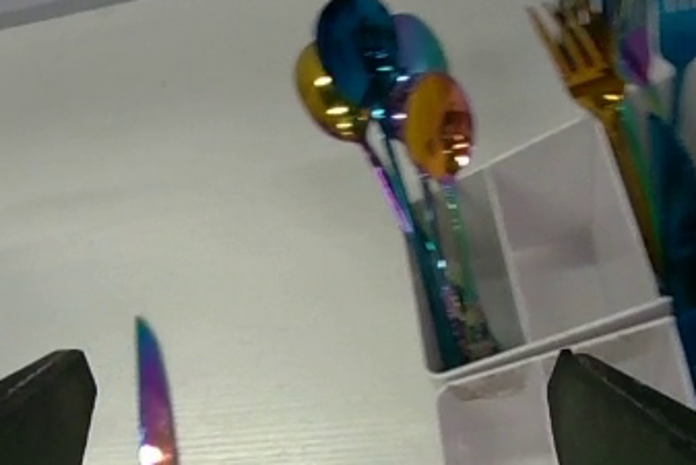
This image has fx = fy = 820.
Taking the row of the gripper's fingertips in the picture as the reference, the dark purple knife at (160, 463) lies below it.
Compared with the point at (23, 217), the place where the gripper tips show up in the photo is lower.
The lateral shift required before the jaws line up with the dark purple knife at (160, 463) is 8.7 cm to the left.
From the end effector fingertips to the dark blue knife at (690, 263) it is 20.1 cm.
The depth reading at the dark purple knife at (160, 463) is 45.2 cm.
